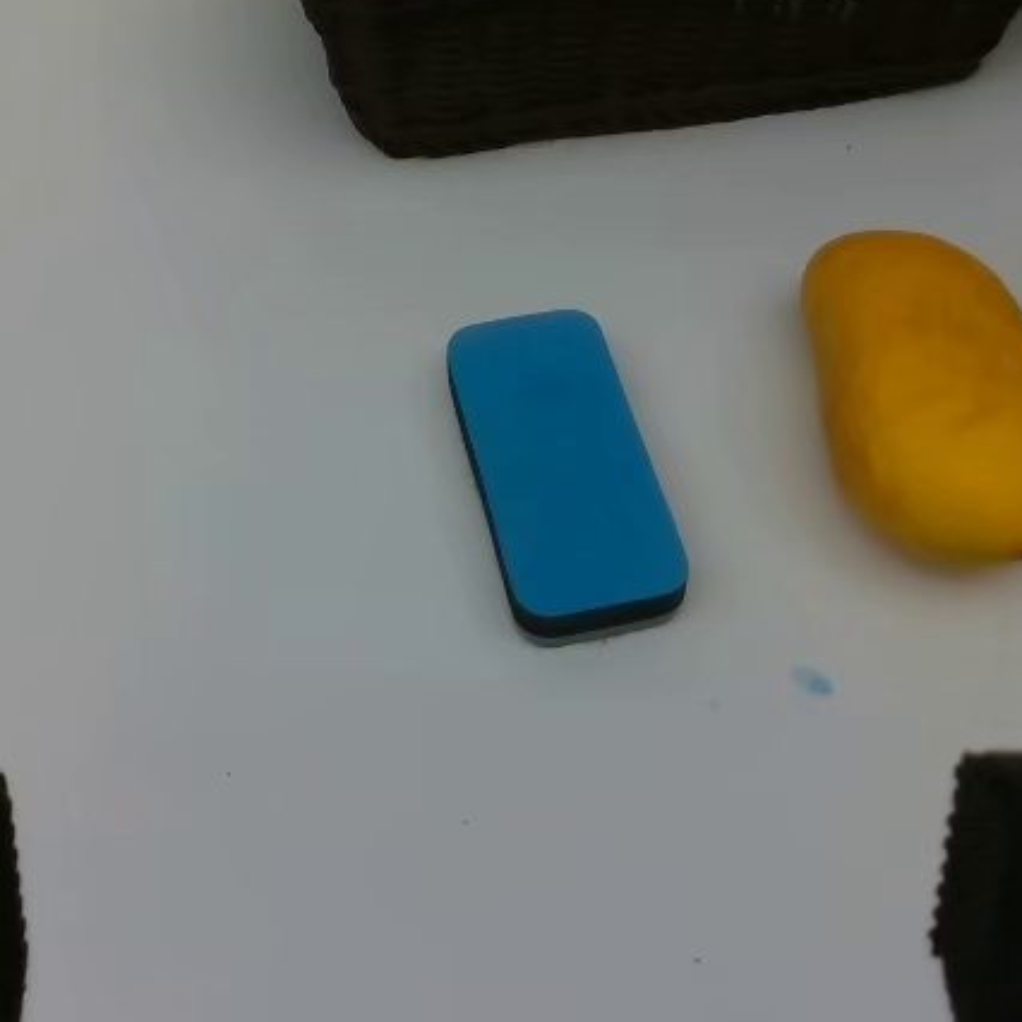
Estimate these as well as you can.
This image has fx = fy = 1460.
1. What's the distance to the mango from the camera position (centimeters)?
That's 38.7 cm.
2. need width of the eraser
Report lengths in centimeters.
About 5.0 cm.
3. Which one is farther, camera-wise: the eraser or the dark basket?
The dark basket is further away.
